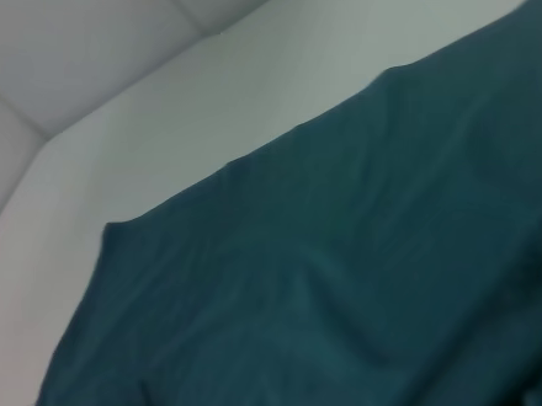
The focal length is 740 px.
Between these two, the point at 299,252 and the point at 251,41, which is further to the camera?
the point at 251,41

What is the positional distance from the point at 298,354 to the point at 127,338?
0.780 ft

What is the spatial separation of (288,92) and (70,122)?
0.692m

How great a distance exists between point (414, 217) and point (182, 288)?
0.249 metres

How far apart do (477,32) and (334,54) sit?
20.4 cm

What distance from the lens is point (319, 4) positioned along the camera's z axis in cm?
91.6

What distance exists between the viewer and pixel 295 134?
2.347ft

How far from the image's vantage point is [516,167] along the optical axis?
0.469 meters

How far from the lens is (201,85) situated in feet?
3.338

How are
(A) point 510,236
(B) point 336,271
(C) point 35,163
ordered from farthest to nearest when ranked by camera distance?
(C) point 35,163, (B) point 336,271, (A) point 510,236

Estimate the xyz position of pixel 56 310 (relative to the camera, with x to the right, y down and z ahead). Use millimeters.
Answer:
(-237, 119, 851)

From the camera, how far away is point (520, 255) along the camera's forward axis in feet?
1.239

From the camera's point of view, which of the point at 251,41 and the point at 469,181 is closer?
the point at 469,181

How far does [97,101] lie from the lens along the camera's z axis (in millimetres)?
1319

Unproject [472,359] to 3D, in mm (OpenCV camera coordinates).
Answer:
(102, 80, 380)

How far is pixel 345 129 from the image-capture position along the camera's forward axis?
654mm

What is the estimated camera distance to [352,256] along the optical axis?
0.525m

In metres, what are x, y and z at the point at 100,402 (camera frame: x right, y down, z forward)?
(-0.139, 0.164, 0.631)

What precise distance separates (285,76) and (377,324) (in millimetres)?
433

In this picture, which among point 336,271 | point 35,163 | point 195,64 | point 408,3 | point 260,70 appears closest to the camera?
point 336,271

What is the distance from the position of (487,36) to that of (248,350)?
1.019ft

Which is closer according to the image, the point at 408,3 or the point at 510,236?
the point at 510,236

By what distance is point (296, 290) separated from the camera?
1.788 ft
